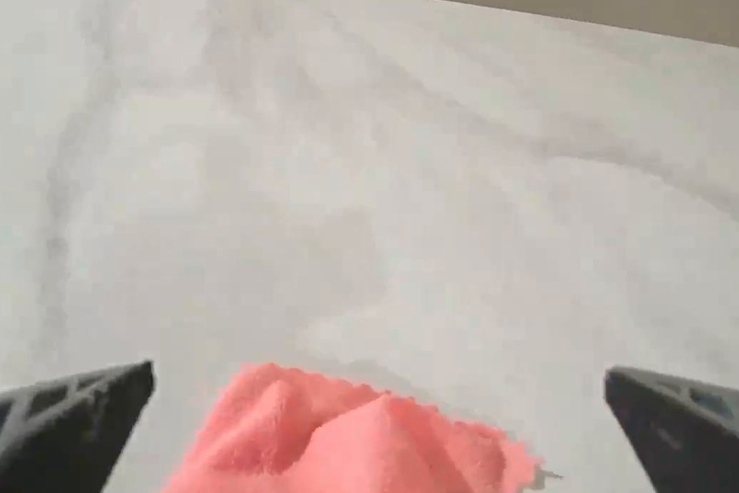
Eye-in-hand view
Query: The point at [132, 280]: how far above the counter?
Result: 0.00 meters
